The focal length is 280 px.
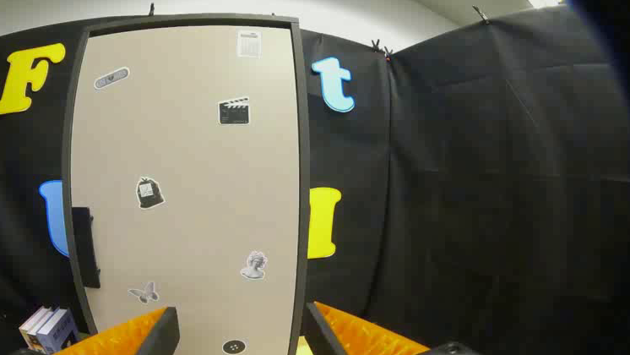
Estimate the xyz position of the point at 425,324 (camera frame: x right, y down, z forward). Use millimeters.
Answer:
(507, 666, 934)

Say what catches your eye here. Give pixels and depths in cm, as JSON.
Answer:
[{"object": "shoe cabinet", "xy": [189, 206], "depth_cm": 36.1}, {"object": "dark handle", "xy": [84, 247], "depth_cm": 29.6}]

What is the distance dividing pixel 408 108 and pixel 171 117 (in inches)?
43.22

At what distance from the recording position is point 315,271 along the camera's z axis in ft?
3.535

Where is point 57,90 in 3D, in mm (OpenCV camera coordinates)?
(-835, -376, 592)

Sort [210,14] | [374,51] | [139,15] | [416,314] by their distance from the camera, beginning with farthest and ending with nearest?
[374,51] > [416,314] > [139,15] > [210,14]

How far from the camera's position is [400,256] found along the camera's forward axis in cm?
114.7

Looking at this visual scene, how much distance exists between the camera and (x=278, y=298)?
41.0 cm

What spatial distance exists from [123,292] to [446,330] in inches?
42.83

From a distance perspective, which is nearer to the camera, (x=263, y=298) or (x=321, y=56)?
(x=263, y=298)

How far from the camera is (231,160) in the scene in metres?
0.382

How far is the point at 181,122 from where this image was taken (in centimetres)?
35.8

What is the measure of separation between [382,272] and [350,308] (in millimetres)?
244

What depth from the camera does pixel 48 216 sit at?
547mm

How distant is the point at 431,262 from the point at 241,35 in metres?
1.072

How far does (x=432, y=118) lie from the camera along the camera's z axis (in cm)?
107.6

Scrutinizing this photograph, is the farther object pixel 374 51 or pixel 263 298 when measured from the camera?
pixel 374 51

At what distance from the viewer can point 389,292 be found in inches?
45.11
